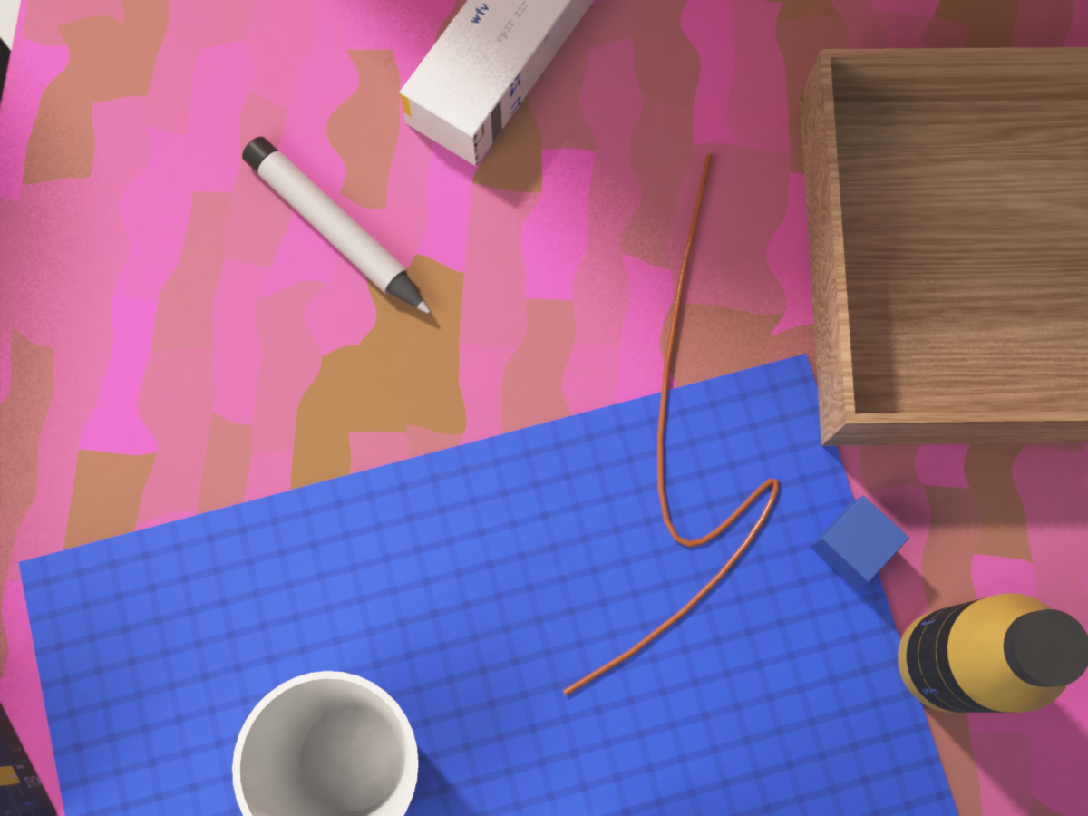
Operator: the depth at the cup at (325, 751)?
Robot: Maybe 62.9 cm.
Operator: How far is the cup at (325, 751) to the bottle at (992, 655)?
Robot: They're about 30.9 cm apart.
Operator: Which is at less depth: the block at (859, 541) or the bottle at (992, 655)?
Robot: It looks like the bottle is nearer.
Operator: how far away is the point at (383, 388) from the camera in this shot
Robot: 67.6 cm from the camera.
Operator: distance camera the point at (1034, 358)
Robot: The point at (1034, 358) sits about 67.8 cm away.
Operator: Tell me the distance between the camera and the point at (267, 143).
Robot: Looks like 69.1 cm.
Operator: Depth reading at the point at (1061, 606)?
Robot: Approximately 65.4 cm.
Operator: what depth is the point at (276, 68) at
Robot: 71.6 cm.
